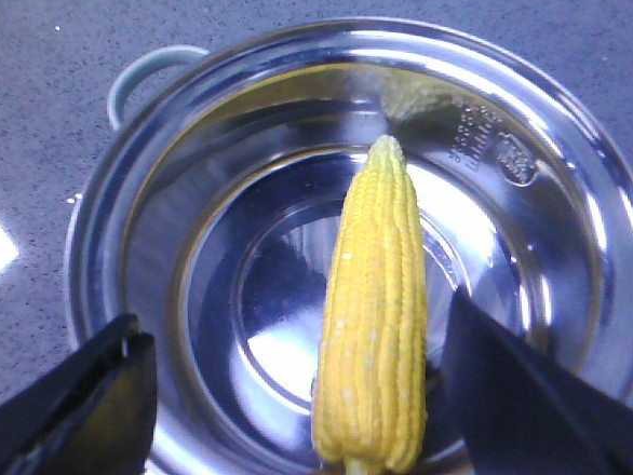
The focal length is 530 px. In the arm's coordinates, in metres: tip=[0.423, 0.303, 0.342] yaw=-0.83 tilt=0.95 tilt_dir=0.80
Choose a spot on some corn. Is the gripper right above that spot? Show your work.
Corn: pixel (368, 405)
Spot straight below the gripper: (319, 431)
Gap right in the picture ≈ 0.017 m
Gap up in the picture ≈ 0.007 m
Picture right, in the arm's axes = (cos(yaw), sin(yaw)) = (cos(-0.83), sin(-0.83)) = (0.675, -0.738)
Picture up, in the arm's axes = (-sin(yaw), cos(yaw)) = (0.738, 0.675)
Move = gap right × picture right + gap up × picture up = 0.017 × (0.675, -0.738) + 0.007 × (0.738, 0.675) = (0.017, -0.008) m
Goal = tip + move = (0.423, 0.303) + (0.017, -0.008) = (0.440, 0.295) m
Length of the move = √(0.017² + (-0.008)²) = 0.019 m
Lined up (within 0.02 m)? 0.019 < 0.02, so yes
